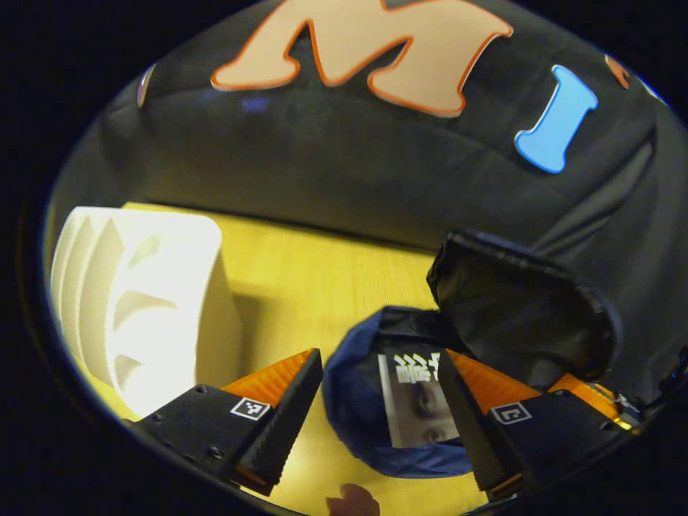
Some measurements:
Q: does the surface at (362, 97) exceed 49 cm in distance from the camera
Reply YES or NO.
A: NO
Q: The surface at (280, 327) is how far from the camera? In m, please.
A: That's 0.36 m.
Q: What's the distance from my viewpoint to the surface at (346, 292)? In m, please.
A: 0.44 m, roughly.
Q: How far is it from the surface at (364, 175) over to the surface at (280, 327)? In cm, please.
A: Looks like 32 cm.
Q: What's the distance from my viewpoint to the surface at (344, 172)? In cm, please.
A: Approximately 36 cm.
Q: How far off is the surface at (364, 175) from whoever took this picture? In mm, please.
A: It's roughly 359 mm from the lens.
